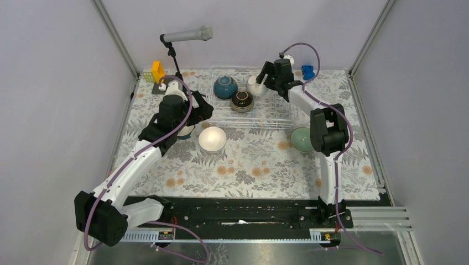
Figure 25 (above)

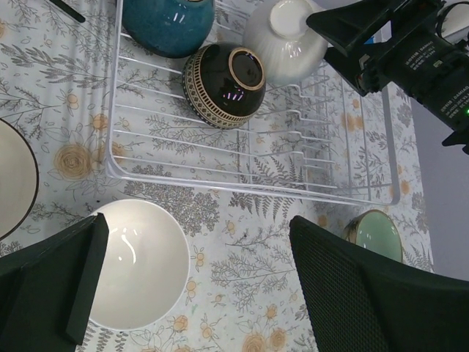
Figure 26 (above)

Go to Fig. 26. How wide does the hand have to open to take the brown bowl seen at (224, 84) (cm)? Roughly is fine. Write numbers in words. Ten centimetres
